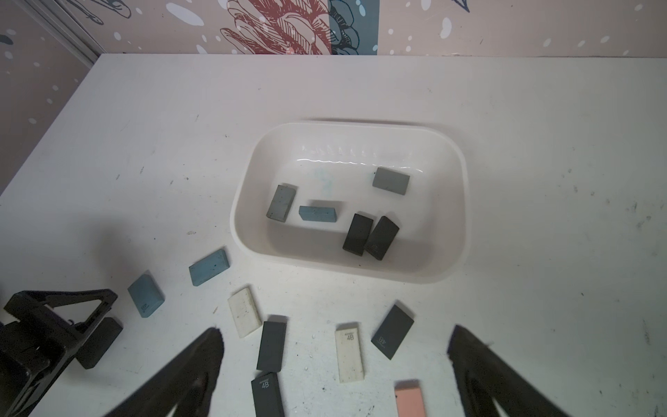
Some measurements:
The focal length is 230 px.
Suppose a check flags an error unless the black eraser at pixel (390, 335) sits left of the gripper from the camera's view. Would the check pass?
no
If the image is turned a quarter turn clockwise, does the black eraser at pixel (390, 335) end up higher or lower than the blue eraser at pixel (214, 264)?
lower
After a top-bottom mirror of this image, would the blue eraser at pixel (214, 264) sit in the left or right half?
left
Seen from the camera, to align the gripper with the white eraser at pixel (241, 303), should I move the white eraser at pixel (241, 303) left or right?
right
